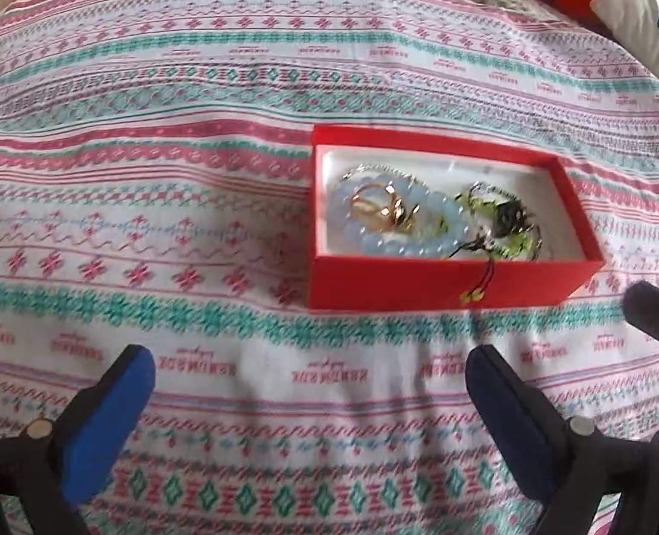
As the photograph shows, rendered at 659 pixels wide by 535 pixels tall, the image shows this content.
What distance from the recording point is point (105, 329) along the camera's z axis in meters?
0.17

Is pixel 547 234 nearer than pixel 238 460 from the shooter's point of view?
No

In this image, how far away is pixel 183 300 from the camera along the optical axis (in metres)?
0.18

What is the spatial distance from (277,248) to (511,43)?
40.5 centimetres

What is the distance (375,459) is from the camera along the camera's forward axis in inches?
6.78

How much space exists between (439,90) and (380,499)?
33.9 centimetres

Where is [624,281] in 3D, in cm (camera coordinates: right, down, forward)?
(24.8, 1.6, 23.9)

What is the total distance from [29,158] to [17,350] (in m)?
0.16

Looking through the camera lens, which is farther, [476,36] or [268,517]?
[476,36]

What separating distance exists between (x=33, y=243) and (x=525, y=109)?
460mm

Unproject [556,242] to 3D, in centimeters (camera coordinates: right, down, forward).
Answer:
(15.1, -1.5, 21.4)

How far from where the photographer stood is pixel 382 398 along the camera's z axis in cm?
19.0

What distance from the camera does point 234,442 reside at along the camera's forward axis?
16.1 cm

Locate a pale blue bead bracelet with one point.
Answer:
(444, 208)

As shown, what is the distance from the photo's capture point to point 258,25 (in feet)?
1.08

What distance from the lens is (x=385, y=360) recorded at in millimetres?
199

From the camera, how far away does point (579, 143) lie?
1.062 ft

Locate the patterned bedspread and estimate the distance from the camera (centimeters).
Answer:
(142, 202), 20.8 centimeters

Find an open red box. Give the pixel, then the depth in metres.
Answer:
(444, 287), 0.190 metres

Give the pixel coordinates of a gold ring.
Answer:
(384,212)

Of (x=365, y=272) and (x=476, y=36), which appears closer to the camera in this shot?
(x=365, y=272)
